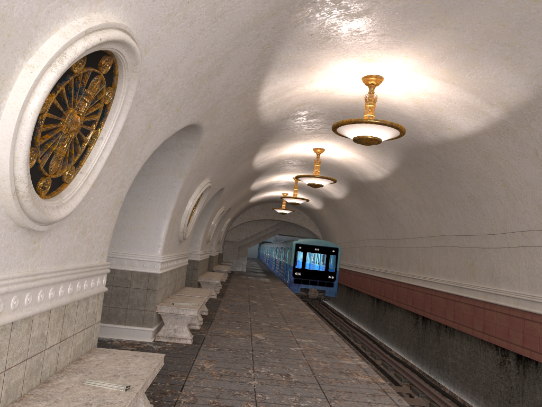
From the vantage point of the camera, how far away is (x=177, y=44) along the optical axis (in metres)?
3.38

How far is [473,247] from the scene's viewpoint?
886 centimetres

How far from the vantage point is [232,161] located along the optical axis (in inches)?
368

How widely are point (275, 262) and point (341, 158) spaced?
19487 millimetres

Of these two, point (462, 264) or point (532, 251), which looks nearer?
point (532, 251)

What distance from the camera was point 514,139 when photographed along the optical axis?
6.31 metres

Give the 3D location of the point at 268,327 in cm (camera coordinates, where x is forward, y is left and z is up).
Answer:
(898, 5, -237)

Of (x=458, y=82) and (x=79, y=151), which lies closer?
(x=79, y=151)

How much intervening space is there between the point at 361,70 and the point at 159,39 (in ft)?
12.5

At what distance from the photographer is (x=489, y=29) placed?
15.7ft

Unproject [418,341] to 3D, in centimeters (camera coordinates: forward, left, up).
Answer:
(1155, -363, -339)

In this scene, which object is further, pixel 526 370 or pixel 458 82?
pixel 526 370

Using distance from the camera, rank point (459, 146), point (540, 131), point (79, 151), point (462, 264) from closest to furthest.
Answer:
point (79, 151) → point (540, 131) → point (459, 146) → point (462, 264)

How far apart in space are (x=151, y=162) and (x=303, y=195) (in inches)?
556

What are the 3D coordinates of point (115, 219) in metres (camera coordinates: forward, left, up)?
(4.13, 1.37, -0.14)

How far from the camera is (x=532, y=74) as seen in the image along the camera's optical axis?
5123mm

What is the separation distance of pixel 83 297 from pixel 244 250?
2435 cm

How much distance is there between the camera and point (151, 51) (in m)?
3.11

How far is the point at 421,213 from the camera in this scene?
10.9 meters

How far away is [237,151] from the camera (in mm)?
8768

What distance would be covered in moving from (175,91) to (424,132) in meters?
5.22

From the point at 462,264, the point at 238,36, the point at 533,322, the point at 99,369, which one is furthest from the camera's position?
the point at 462,264

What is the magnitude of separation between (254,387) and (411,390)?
18.2 ft
